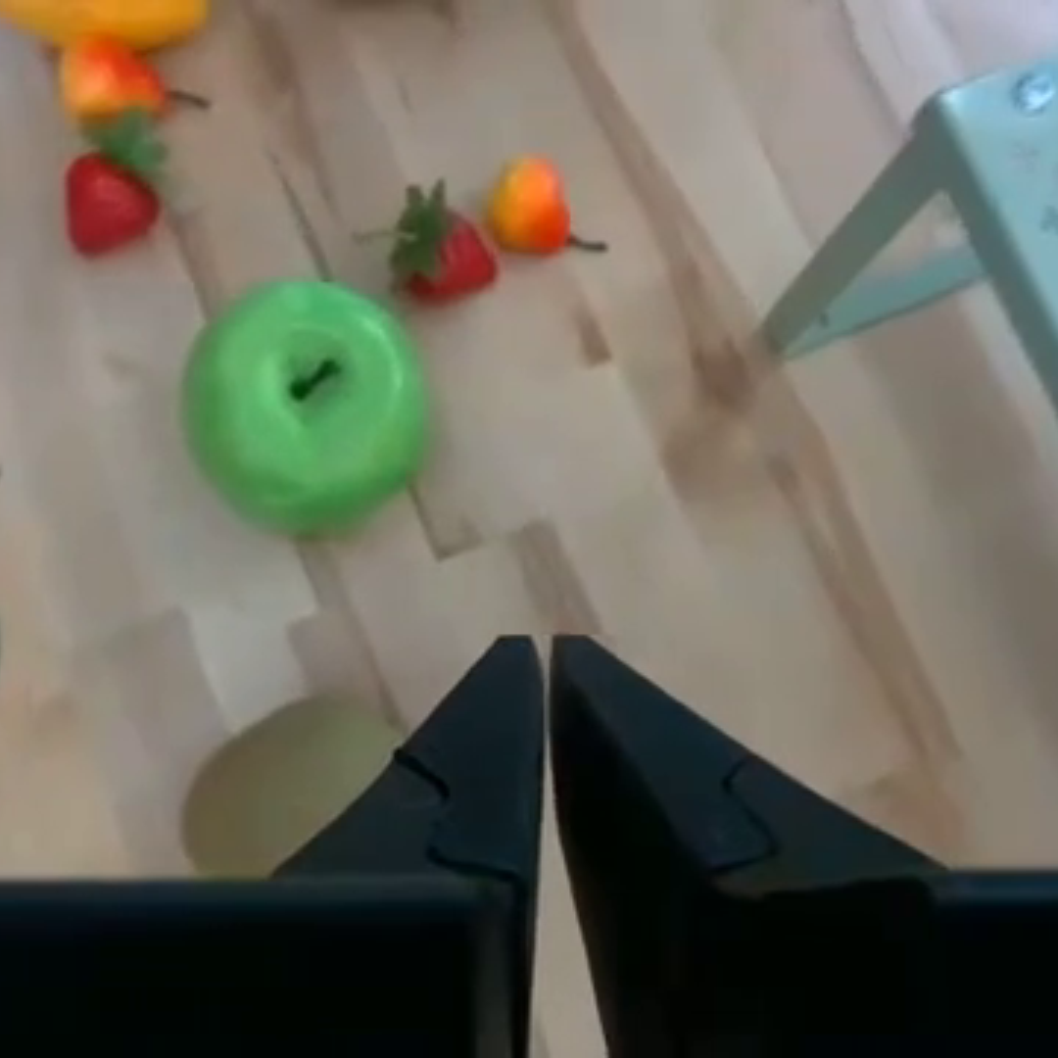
Question: width of the green apple seen at (304, 383)? Tell me briefly.
Answer: It's about 7.2 cm across.

